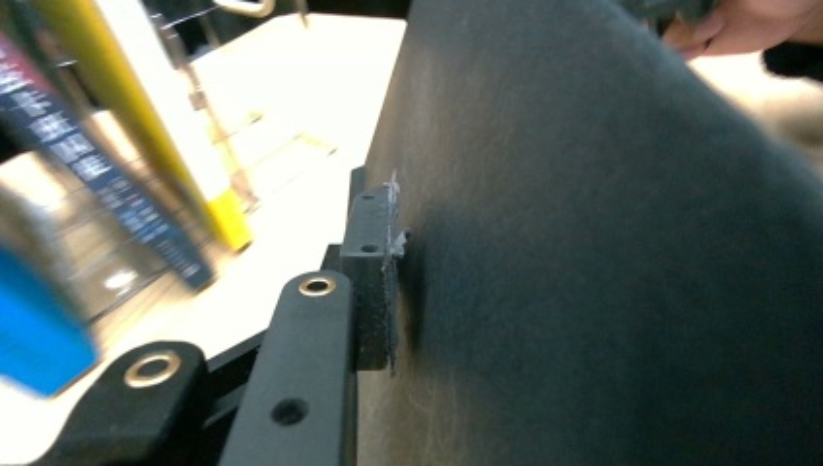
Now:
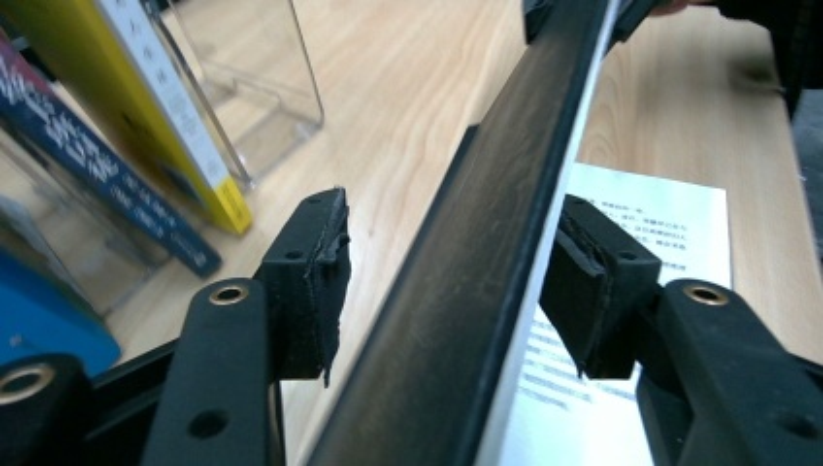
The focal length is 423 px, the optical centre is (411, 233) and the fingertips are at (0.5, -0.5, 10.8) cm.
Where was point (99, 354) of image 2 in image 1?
[74, 359]
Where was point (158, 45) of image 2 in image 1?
[161, 55]
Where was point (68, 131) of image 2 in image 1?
[57, 128]
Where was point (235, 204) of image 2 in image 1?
[234, 219]
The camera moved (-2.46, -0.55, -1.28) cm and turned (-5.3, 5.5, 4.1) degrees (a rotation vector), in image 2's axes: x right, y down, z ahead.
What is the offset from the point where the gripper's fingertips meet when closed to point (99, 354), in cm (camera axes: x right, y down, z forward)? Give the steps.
Same point in image 1: (74, 359)
Lens distortion: small
Corrected for the turn = (74, 359) rotated by (5.3, -5.5, -4.1) degrees = (22, 353)
Parallax in x = 22 - 99 = -77 px
Pixels from centre = 22 - 411 = -389 px
Depth = (focal length × move right - pixels from centre × move ahead) / parallax = (423 × (-2.46) - (-389) × (-1.28)) / (-77) = (-1040.58 - 497.92) / (-77) = -1538.5 / (-77) = 20.0 cm
Right of the camera ≈ -14.9 cm
Down from the camera ≈ 5.8 cm
Offset = (right, down, depth) - fingertips = (-14.9, 5.8, 20.0) - (0.5, -0.5, 10.8) = (-15.4, 6.3, 9.2) cm
If I closed now, would that point be between the fingertips? no
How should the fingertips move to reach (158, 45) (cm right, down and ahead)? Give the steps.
Same point in image 1: (161, 55)
Lens distortion: small
Corrected for the turn = (161, 55) rotated by (5.3, -5.5, -4.1) degrees = (74, 15)
Parallax in x = 74 - 158 = -84 px
Pixels from centre = 74 - 411 = -337 px
Depth = (focal length × move right - pixels from centre × move ahead) / parallax = (423 × (-2.46) - (-337) × (-1.28)) / (-84) = (-1040.58 - 431.36) / (-84) = -1471.94 / (-84) = 17.5 cm
Right of the camera ≈ -10.6 cm
Down from the camera ≈ -7.9 cm
Offset = (right, down, depth) - fingertips = (-10.6, -7.9, 17.5) - (0.5, -0.5, 10.8) = (-11.1, -7.4, 6.7) cm
If I closed now, would that point be between the fingertips? no
